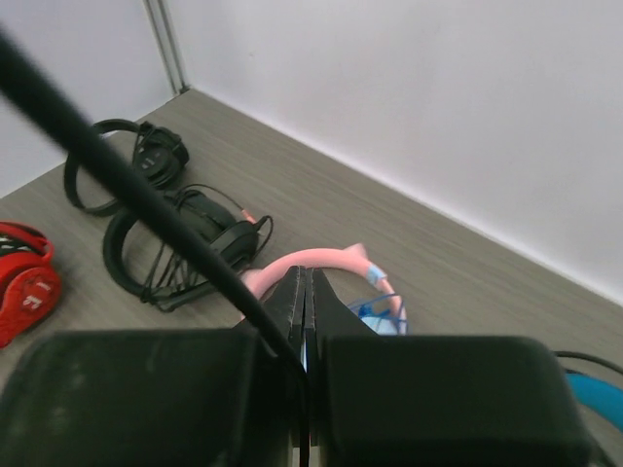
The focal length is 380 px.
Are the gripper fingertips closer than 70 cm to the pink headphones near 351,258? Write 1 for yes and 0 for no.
1
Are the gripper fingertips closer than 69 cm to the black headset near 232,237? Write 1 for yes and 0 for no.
1
